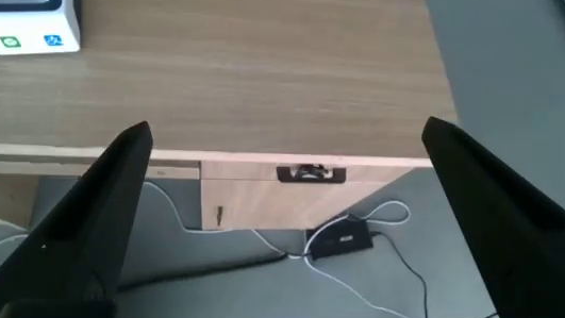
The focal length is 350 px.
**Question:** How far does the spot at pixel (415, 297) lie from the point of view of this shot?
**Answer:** 49.8 in

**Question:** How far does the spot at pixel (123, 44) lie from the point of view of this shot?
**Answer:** 16.7 in

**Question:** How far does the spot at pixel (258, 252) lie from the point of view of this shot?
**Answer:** 47.0 in

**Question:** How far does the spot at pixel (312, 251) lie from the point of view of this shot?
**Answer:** 48.1 in

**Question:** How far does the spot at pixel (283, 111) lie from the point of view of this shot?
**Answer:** 17.8 in

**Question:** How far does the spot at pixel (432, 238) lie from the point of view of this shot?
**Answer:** 53.0 in

